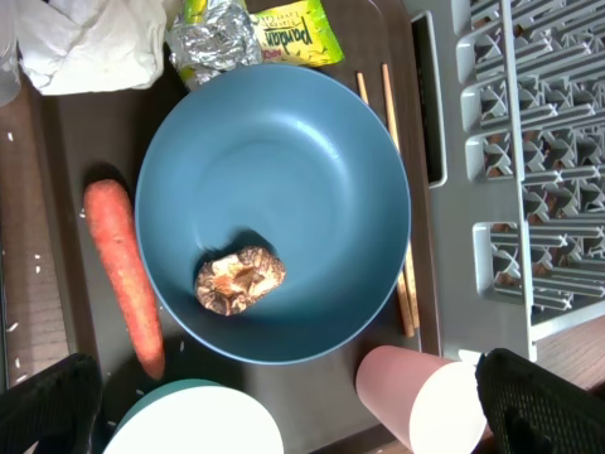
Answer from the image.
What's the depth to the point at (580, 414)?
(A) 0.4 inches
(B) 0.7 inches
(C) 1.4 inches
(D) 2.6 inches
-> (D) 2.6 inches
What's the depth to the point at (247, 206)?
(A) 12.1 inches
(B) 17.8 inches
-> (A) 12.1 inches
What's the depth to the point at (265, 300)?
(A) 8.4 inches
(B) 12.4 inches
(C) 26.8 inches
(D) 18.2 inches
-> (B) 12.4 inches
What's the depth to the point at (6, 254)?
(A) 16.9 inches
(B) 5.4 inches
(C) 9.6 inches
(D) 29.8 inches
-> (C) 9.6 inches
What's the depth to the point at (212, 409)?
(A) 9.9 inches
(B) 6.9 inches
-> (A) 9.9 inches
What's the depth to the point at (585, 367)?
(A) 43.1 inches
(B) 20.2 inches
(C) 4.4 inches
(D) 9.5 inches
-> (B) 20.2 inches
